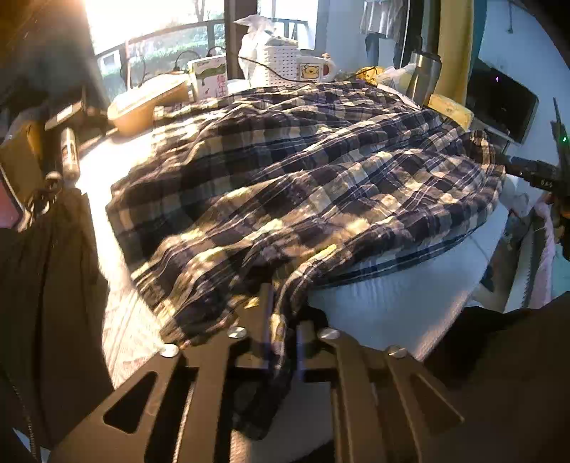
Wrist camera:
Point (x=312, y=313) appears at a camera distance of ten centimetres.
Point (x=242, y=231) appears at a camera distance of fifteen centimetres.
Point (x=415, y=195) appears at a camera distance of seventeen centimetres.
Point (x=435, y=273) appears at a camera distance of thirteen centimetres.
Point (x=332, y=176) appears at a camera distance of seventeen centimetres.
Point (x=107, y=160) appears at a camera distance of twenty-five centimetres.
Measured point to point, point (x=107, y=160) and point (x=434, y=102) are seventy centimetres apart.
